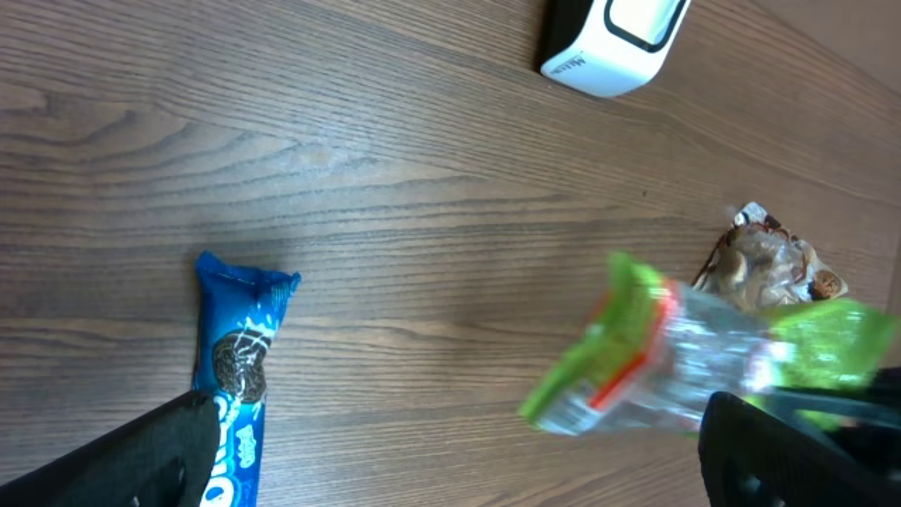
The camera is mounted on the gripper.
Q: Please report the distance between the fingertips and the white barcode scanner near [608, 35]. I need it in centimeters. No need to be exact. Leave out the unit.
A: 34
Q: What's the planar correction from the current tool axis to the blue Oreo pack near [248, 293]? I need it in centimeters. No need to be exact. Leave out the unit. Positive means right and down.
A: -12, 7
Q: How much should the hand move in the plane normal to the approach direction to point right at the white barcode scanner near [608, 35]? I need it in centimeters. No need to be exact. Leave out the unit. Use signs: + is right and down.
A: 12, -7
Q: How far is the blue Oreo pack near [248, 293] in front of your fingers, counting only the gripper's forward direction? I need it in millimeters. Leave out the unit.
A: 163
